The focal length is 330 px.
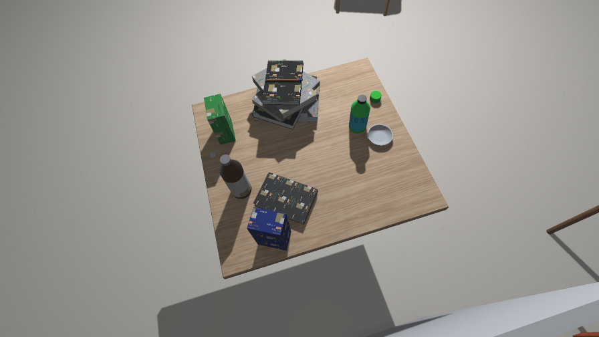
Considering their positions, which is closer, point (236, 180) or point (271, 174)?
point (236, 180)

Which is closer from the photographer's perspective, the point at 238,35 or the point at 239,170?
the point at 239,170

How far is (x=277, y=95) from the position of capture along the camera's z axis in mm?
1148

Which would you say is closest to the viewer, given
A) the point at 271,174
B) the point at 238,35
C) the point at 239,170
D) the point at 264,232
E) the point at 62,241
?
the point at 264,232

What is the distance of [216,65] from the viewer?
8.243 ft

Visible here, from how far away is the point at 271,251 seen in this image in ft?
3.402

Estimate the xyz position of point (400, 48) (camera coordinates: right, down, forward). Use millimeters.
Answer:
(762, -903, 2480)

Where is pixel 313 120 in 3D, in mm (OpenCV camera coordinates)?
(52, -182, 1240)

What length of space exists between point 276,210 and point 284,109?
1.143 ft

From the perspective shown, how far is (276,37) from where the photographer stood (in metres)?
2.615

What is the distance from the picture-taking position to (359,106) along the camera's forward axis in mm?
1102

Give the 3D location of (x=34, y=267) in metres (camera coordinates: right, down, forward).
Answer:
(-1.516, 0.564, 1.884)

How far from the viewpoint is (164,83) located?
2.464m

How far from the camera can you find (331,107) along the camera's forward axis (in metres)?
1.276

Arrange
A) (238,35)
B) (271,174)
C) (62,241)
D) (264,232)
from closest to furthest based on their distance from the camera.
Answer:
(264,232)
(271,174)
(62,241)
(238,35)

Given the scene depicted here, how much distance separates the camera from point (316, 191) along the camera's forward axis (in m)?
1.095

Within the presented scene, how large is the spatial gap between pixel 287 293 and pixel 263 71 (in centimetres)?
114.3

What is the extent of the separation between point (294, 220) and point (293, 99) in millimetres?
411

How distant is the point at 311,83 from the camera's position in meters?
1.228

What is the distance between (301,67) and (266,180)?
0.430 meters

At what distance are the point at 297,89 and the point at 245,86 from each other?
1.345 metres

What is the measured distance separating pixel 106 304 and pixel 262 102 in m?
1.439
